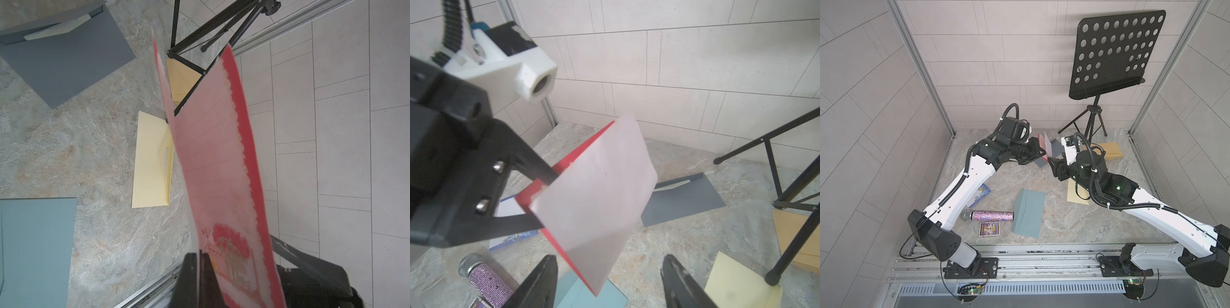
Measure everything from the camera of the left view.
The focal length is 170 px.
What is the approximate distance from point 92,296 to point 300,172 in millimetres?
671

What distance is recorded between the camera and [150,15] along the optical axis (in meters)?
0.45

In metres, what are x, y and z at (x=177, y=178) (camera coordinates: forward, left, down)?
(0.500, 0.082, 0.069)

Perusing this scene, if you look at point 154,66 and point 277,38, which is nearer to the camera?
point 154,66

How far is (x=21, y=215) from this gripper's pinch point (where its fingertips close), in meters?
0.32

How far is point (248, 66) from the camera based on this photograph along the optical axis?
2.361ft

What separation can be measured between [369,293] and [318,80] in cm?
63.4

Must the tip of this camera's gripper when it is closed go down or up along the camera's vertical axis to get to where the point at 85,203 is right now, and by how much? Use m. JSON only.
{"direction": "down", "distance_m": 0.034}

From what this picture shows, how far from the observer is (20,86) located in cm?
25.8

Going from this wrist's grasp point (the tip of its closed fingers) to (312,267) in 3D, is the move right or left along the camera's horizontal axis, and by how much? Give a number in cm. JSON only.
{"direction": "right", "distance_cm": 10.5}

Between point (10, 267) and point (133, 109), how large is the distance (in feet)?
1.07

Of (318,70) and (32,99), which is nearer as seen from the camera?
(32,99)

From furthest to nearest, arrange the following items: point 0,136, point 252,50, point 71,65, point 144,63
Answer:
1. point 252,50
2. point 144,63
3. point 71,65
4. point 0,136

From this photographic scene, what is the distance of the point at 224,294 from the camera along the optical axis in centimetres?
11.2

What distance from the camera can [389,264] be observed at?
496mm

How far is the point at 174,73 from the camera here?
504mm

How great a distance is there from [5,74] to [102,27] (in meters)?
0.19

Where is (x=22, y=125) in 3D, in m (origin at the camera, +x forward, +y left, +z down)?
(0.258, 0.284, -0.042)

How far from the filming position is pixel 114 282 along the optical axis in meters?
0.35

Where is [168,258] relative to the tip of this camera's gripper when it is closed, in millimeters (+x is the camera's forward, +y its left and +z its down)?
(368, 98, 215)

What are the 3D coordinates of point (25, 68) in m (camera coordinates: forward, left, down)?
(0.264, 0.283, -0.127)

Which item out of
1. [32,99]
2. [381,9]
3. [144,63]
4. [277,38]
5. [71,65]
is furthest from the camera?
[277,38]

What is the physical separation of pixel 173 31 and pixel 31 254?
506mm

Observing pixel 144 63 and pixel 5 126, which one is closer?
pixel 5 126

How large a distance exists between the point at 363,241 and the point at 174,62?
757 millimetres

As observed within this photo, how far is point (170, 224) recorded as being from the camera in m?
0.47

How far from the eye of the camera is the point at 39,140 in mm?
271
